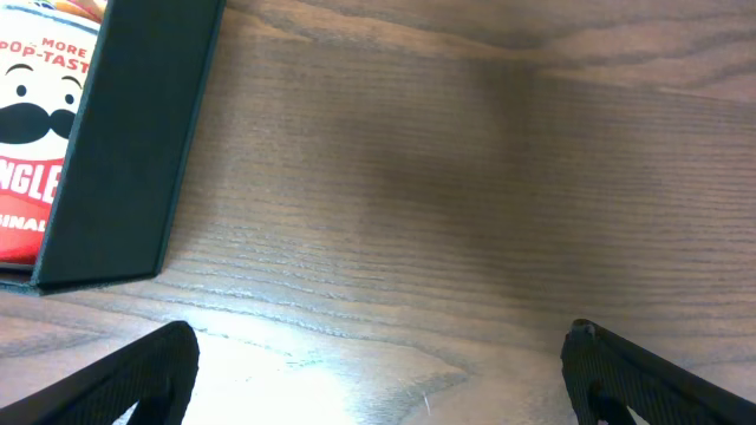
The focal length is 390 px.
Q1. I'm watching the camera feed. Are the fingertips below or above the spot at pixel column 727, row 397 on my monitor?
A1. above

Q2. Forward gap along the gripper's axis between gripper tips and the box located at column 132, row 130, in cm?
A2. about 9.7 centimetres

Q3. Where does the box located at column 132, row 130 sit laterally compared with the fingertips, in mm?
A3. left 109 millimetres

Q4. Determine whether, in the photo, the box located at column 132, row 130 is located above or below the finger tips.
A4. above

